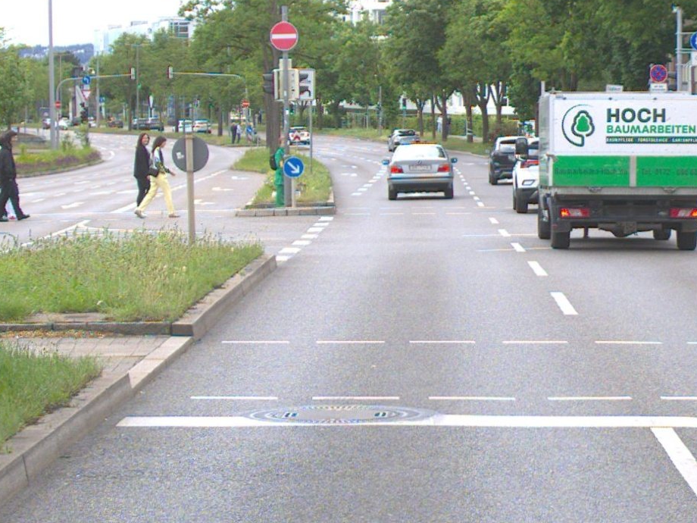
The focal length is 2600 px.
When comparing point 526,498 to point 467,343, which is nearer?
point 526,498

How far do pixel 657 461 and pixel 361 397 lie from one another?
3.39 meters

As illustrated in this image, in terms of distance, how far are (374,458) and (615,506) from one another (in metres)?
1.94

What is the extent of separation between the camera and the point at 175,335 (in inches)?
766

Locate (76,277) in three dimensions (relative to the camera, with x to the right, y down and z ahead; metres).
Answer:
(-2.23, 0.13, 21.48)

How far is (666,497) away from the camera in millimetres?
11394

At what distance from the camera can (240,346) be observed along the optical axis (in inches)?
763

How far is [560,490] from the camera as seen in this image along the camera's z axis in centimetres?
1187

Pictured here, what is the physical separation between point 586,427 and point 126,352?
16.5 ft

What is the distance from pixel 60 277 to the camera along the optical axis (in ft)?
71.0

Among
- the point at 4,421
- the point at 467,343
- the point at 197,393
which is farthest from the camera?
the point at 467,343

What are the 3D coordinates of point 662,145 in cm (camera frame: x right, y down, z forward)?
(407, -150, 3355)

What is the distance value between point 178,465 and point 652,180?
2165cm

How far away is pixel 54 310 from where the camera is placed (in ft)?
65.8

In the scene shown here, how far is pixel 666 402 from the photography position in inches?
605

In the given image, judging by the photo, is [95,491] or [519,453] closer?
[95,491]

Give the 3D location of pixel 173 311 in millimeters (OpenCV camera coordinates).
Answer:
(-1327, 373, 19722)

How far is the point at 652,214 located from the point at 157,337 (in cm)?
1557

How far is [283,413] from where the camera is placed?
14787mm

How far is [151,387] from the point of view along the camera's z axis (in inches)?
616

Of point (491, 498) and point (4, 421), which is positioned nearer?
point (491, 498)

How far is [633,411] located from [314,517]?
441 cm

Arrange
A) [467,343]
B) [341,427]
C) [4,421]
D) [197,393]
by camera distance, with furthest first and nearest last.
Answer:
[467,343]
[197,393]
[341,427]
[4,421]
